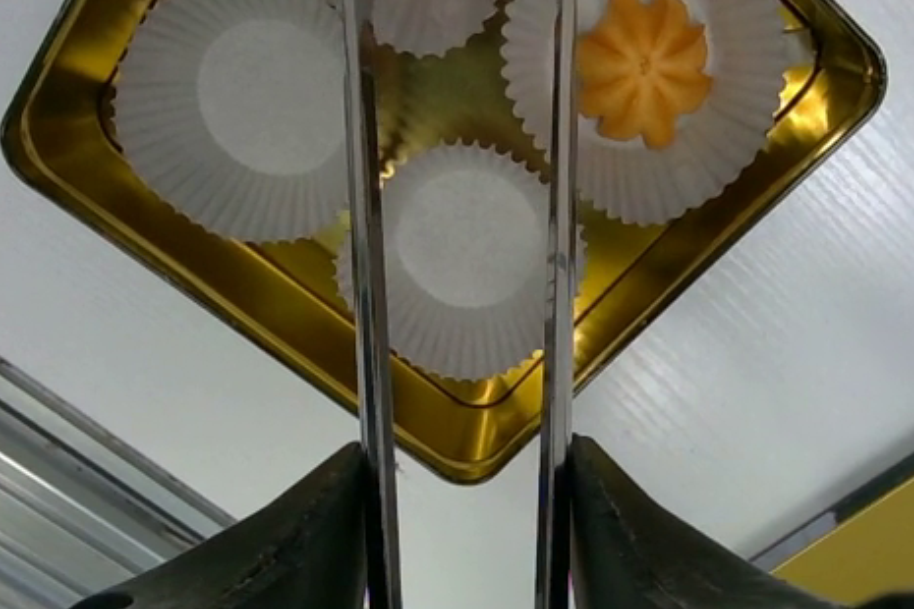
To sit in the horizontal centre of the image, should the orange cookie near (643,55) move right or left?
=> Left.
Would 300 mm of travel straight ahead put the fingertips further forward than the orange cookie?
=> Yes.
